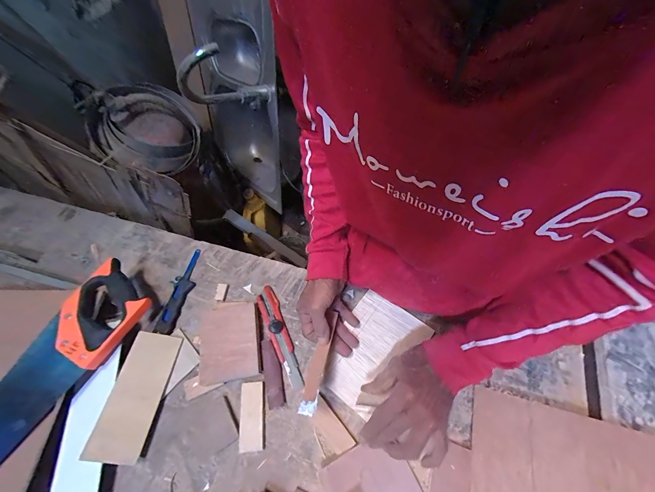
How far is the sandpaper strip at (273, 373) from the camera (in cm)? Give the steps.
Edge pixels: (267, 338), (277, 408)
True size across the view ≈ 10.8 cm
Apparent size = √((277 − 267)² + (408 − 338)²) = 71 px
Focal length ≈ 280 px
Depth = focal length × true size ÷ apparent size = 280 × 10.8 ÷ 71 = 42.6 cm
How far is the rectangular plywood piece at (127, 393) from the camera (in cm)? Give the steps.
Edge pixels: (166, 335), (106, 463)
True size across the view ≈ 21.0 cm
Apparent size = √((166 − 106)² + (463 − 335)²) = 141 px
Depth = focal length × true size ÷ apparent size = 280 × 21.0 ÷ 141 = 41.7 cm
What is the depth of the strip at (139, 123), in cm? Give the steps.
Edge pixels: (77, 107), (201, 135)
True size across the view ≈ 36.9 cm
Apparent size = √((201 − 77)² + (135 − 107)²) = 127 px
Depth = focal length × true size ÷ apparent size = 280 × 36.9 ÷ 127 = 81.4 cm
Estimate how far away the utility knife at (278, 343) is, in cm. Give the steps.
Edge pixels: (263, 288), (297, 390)
True size across the view ≈ 17.8 cm
Apparent size = √((297 − 263)² + (390 − 288)²) = 108 px
Depth = focal length × true size ÷ apparent size = 280 × 17.8 ÷ 108 = 46.1 cm
